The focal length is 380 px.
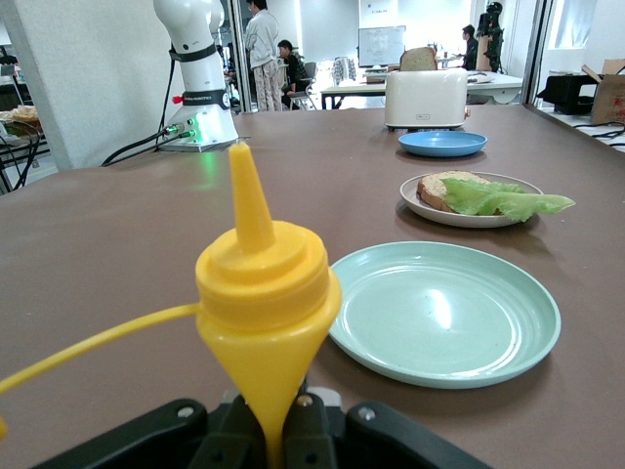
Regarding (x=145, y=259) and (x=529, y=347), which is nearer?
(x=529, y=347)

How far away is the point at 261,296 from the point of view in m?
0.096

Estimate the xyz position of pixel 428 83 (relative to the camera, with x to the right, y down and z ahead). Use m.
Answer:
(0.319, -0.431, 1.060)

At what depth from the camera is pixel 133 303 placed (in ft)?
1.265

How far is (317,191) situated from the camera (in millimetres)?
673

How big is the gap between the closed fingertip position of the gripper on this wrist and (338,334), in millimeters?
132

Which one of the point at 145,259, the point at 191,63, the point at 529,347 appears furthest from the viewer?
the point at 191,63

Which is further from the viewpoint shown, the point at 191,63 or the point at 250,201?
the point at 191,63

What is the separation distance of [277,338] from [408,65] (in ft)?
3.915

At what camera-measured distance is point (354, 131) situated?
116.8 cm

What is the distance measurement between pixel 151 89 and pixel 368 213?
1.143 m

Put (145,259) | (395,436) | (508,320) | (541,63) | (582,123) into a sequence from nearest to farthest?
(395,436)
(508,320)
(145,259)
(582,123)
(541,63)

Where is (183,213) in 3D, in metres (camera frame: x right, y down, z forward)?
(-0.214, -0.037, 0.612)

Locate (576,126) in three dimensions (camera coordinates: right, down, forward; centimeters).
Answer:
(75.3, -31.6, 107.7)

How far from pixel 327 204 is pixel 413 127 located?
63.8 centimetres

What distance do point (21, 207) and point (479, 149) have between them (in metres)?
0.952

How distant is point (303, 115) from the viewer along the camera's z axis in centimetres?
153.7

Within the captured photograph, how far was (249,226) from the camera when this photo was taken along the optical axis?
0.102 m

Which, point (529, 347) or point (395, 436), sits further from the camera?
point (529, 347)

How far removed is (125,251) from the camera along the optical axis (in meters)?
0.496

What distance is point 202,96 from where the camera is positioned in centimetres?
103.6

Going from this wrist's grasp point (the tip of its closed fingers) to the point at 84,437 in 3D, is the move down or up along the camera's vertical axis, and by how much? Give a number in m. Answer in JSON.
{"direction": "down", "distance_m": 0.073}

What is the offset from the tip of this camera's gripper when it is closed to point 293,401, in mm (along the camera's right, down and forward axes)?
(4, -10, -51)

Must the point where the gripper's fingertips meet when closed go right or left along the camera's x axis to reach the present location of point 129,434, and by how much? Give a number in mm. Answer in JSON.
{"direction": "left", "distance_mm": 39}

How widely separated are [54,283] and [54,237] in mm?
155

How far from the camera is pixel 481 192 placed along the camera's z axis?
0.498 m

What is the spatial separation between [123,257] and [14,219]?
12.14 inches
